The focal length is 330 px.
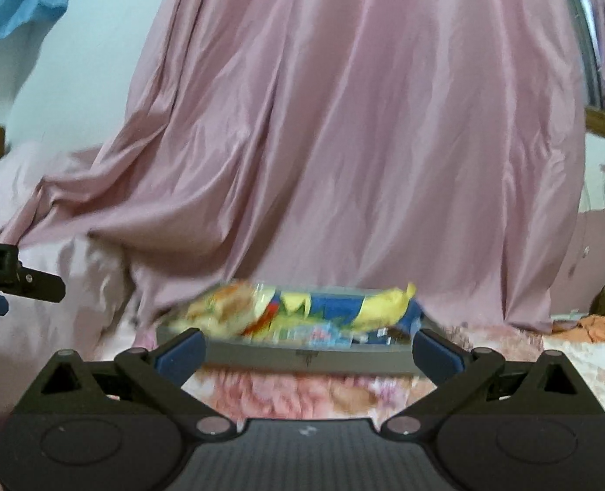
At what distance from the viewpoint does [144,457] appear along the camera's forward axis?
4.2 centimetres

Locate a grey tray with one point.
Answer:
[307, 358]

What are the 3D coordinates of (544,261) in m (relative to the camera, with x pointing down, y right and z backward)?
(0.034, 0.548, -0.583)

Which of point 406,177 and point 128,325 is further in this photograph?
point 406,177

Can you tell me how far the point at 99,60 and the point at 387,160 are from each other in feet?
3.025

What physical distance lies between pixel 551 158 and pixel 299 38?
590 millimetres

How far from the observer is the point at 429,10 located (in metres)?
0.523

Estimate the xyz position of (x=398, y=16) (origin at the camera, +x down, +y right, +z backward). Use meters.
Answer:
(-0.515, 0.210, -0.566)

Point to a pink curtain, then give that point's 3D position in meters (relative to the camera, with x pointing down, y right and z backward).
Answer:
(350, 124), at (-0.259, 0.102, -0.653)

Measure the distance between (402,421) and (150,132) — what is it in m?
0.628

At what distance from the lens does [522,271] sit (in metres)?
0.602

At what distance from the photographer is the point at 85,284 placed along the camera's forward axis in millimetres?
387

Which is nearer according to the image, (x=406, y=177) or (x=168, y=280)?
(x=168, y=280)

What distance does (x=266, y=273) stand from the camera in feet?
2.165

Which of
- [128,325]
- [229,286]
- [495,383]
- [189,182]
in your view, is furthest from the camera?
[189,182]

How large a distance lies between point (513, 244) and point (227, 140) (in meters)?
0.668

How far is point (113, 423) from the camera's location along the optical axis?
0.160 ft

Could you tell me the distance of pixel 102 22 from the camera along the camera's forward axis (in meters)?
0.718

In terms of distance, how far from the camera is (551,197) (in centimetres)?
54.9
